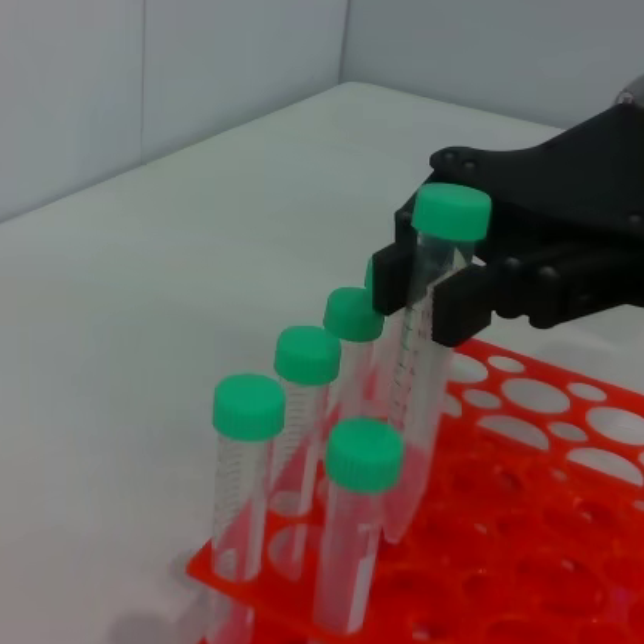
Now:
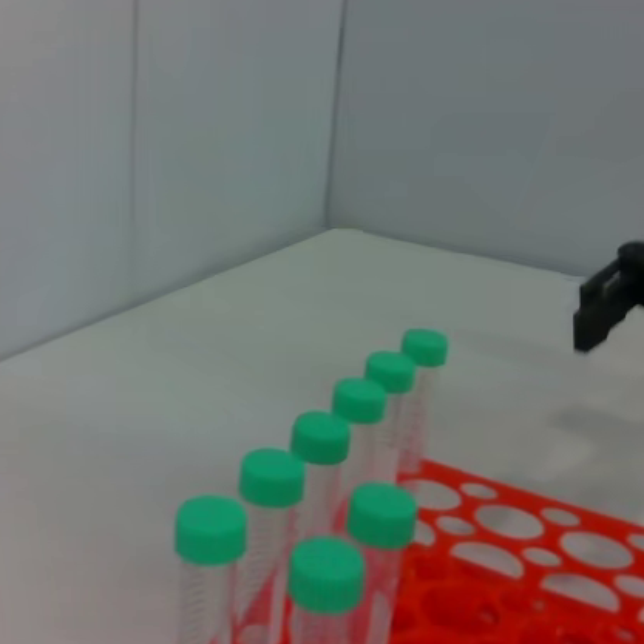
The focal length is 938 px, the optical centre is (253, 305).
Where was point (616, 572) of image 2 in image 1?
[642, 448]
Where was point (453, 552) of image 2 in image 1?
[479, 424]
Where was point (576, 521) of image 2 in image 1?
[603, 396]
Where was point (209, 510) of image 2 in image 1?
[247, 387]
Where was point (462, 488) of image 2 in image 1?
[490, 361]
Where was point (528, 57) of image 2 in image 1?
out of view
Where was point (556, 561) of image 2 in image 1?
[581, 435]
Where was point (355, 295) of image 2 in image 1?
[379, 156]
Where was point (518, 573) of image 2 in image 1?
[543, 446]
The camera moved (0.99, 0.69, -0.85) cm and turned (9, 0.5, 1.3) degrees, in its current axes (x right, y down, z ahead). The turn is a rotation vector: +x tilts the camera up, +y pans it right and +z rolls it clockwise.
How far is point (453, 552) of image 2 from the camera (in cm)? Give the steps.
In image 1: (479, 424)
Lens distortion: small
With the camera's turn undone = (479, 424) rotated by (-9, -0.5, -1.3) degrees = (482, 572)
Disparity in x = 482 - 453 = 29 px
Pixels from centre = 482 - 253 = 229 px
Depth = (focal length * move right - pixels from centre * move ahead) / disparity = (938 * 0.99 - 229 * (-0.85)) / 29 = (928.62 - (-194.65)) / 29 = 1123.27 / 29 = 38.7 cm
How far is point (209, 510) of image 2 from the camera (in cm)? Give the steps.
In image 1: (247, 387)
Lens distortion: small
With the camera's turn undone = (247, 387) rotated by (-9, -0.5, -1.3) degrees = (242, 539)
Disparity in x = 242 - 209 = 33 px
Pixels from centre = 242 - 253 = -11 px
Depth = (focal length * move right - pixels from centre * move ahead) / disparity = (938 * 0.99 - (-11) * (-0.85)) / 33 = (928.62 - 9.35) / 33 = 919.27 / 33 = 27.9 cm
